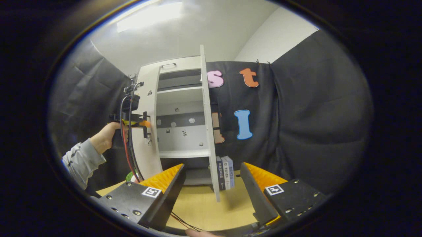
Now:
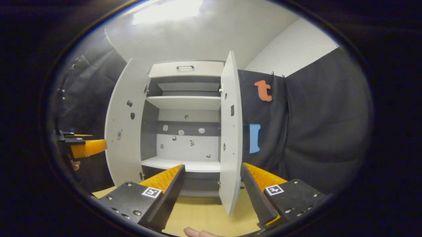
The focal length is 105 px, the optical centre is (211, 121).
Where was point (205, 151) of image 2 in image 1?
[197, 139]
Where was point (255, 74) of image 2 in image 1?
[240, 63]
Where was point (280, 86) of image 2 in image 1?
[266, 72]
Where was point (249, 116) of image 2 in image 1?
[238, 102]
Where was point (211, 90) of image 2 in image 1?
[195, 83]
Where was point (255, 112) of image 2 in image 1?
[243, 99]
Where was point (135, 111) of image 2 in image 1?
hidden
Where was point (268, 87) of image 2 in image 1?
[253, 73]
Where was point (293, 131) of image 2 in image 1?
[285, 114]
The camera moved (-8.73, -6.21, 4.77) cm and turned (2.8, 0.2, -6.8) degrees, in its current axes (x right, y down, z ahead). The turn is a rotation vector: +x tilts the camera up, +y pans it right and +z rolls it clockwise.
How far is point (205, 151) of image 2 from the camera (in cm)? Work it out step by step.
In image 1: (197, 139)
Lens distortion: too large to triangulate
Depth ≈ 76.1 cm
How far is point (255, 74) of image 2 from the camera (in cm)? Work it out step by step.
In image 1: (240, 63)
Lens distortion: too large to triangulate
Depth ≈ 97.1 cm
